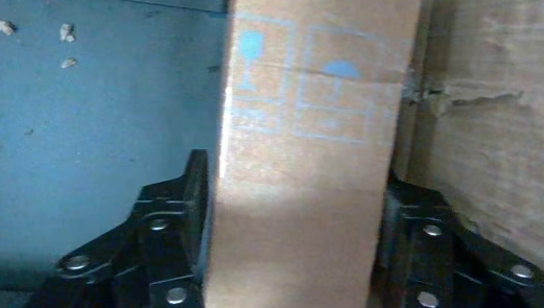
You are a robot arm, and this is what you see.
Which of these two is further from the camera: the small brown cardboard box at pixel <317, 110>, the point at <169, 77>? The point at <169, 77> lies farther out.
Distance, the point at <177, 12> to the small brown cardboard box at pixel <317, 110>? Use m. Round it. I get 0.17 meters.
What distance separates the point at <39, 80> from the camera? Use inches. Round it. Looks like 10 inches.
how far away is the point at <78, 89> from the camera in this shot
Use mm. It's 268 millimeters away.
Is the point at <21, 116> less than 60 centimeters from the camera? Yes
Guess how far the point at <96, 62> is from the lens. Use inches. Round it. Approximately 10 inches.
